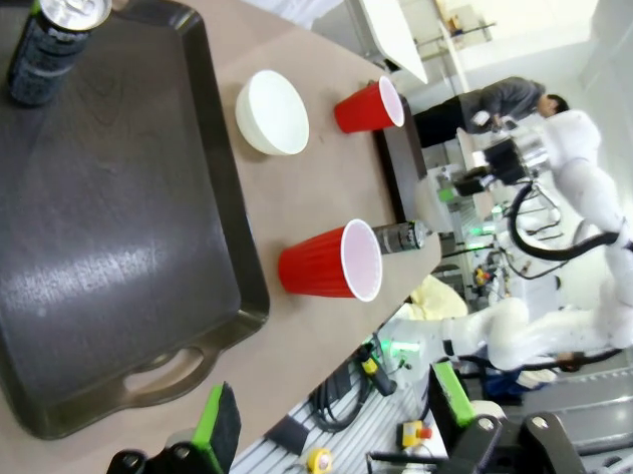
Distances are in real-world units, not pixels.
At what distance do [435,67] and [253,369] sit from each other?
4392 mm

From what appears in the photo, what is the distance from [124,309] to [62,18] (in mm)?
228

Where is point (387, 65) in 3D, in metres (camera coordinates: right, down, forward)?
(0.275, -0.664, 1.285)

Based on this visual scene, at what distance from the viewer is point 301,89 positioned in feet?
1.90

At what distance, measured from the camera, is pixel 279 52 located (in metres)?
0.54

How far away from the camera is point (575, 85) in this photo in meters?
3.75

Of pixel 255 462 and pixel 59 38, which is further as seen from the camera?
pixel 255 462

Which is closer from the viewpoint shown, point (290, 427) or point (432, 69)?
point (290, 427)

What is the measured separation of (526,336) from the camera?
789 mm

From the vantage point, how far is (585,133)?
0.52m

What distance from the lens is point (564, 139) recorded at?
54.4 centimetres

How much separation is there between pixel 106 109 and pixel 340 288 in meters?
0.30

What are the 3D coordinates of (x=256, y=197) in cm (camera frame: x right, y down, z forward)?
(-7.4, -4.8, 44.3)

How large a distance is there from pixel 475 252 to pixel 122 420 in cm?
259.8

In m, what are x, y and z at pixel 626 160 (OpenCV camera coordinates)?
(3.737, -0.937, 3.168)

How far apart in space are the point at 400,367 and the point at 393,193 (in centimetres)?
50.2

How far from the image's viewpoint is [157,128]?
33.0 cm

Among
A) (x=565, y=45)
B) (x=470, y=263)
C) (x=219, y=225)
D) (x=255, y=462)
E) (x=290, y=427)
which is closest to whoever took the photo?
(x=219, y=225)

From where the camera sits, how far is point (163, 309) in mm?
307

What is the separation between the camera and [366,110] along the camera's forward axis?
0.62m

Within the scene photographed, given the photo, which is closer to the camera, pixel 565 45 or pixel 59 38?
pixel 59 38

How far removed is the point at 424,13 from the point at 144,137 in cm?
471.6

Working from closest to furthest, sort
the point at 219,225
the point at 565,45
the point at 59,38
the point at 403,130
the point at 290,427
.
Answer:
the point at 59,38, the point at 219,225, the point at 290,427, the point at 403,130, the point at 565,45
